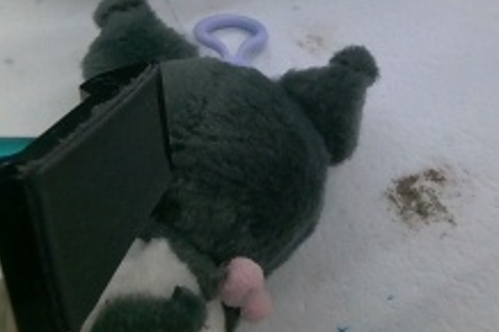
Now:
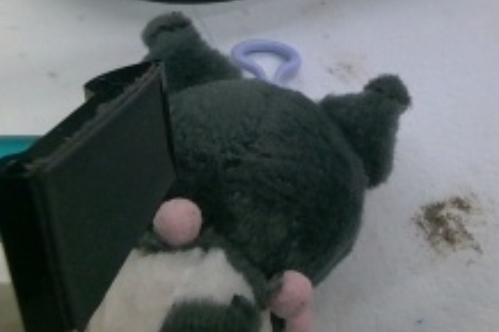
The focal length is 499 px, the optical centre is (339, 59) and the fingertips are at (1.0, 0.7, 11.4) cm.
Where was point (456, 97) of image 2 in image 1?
[431, 65]
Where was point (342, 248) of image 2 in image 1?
[301, 229]
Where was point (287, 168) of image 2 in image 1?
[234, 151]
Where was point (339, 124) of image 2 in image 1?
[299, 101]
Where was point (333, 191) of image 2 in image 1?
[285, 172]
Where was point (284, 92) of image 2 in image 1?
[237, 70]
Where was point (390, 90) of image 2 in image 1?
[355, 62]
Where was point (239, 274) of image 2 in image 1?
[183, 264]
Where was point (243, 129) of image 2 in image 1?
[187, 111]
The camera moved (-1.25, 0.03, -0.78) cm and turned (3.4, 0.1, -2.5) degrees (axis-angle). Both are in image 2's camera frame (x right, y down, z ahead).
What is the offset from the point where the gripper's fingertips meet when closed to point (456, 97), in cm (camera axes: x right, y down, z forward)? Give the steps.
Match in image 1: (431, 65)
Lens distortion: small
Corrected for the turn = (431, 65) rotated by (-3.4, -0.1, 2.5) degrees = (429, 99)
Parallax in x = 429 - 456 = -27 px
Pixels from centre = 429 - 339 = 90 px
Depth = (focal length * move right - pixels from centre * move ahead) / parallax = (499 * (-1.25) - 90 * (-0.78)) / (-27) = (-623.75 - (-70.2)) / (-27) = -553.55 / (-27) = 20.5 cm
Right of the camera = (x - centre x) * depth / focal length = (456 - 339) * 20.5 / 499 = 4.8 cm
Down from the camera = (y - centre y) * depth / focal length = (97 - 59) * 20.5 / 499 = 1.6 cm
From the fingertips = (right, down, depth) - fingertips = (4.8, 1.6, 20.5) - (1.0, 0.7, 11.4) = (3.8, 0.9, 9.1) cm
Between the fingers? no
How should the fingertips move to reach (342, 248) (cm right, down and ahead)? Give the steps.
Match in image 1: (301, 229)
Lens distortion: small
Corrected for the turn = (301, 229) rotated by (-3.4, -0.1, 2.5) degrees = (291, 261)
Parallax in x = 291 - 342 = -51 px
Pixels from centre = 291 - 339 = -48 px
Depth = (focal length * move right - pixels from centre * move ahead) / parallax = (499 * (-1.25) - (-48) * (-0.78)) / (-51) = (-623.75 - 37.44) / (-51) = -661.19 / (-51) = 13.0 cm
Right of the camera = (x - centre x) * depth / focal length = (342 - 339) * 13.0 / 499 = 0.1 cm
Down from the camera = (y - centre y) * depth / focal length = (248 - 59) * 13.0 / 499 = 4.9 cm
From the fingertips = (right, down, depth) - fingertips = (0.1, 4.9, 13.0) - (1.0, 0.7, 11.4) = (-0.9, 4.2, 1.6) cm
Between the fingers? no
